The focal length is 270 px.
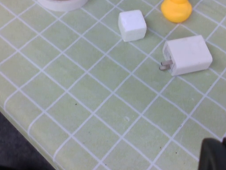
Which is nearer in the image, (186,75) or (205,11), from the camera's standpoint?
(186,75)

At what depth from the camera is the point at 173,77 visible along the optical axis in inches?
15.15

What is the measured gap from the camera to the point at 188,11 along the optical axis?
16.53 inches

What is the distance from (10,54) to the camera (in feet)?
1.274

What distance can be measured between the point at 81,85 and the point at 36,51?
85 mm

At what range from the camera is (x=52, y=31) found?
0.410m

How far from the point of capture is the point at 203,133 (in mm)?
352

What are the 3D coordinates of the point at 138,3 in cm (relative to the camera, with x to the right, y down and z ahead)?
(4.2, -13.4, 44.6)

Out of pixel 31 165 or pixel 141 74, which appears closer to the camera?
pixel 141 74

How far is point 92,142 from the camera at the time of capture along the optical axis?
33.9 cm

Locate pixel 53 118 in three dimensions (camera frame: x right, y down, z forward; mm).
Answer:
(-77, 43, 350)

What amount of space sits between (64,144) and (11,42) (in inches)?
6.86

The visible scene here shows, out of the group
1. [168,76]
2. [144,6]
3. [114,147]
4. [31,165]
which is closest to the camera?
[114,147]

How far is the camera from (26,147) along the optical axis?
41.73 inches

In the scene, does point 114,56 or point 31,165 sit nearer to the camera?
point 114,56

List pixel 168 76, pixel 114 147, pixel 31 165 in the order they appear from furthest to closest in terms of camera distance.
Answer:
pixel 31 165
pixel 168 76
pixel 114 147

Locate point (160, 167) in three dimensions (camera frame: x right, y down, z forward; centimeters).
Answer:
(5.8, 10.0, 32.9)

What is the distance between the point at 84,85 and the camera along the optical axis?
374mm

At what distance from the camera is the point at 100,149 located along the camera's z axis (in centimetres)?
33.6

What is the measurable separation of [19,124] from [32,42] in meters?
0.124

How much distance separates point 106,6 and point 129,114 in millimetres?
188

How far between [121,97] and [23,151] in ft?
2.653

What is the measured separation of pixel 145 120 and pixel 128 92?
0.046m
